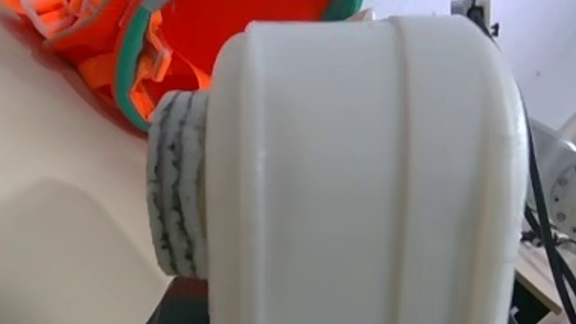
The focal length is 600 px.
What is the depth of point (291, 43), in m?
0.063
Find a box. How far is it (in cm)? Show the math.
Location: (363, 300)
Endpoints: (210, 309), (506, 309)
Apparent size = 506 - 210 = 296 px
True size: about 3.0 cm
Depth = focal length * true size / apparent size = 600 * 3.0 / 296 = 6.1 cm
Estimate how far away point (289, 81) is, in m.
0.061
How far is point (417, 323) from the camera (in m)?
0.059
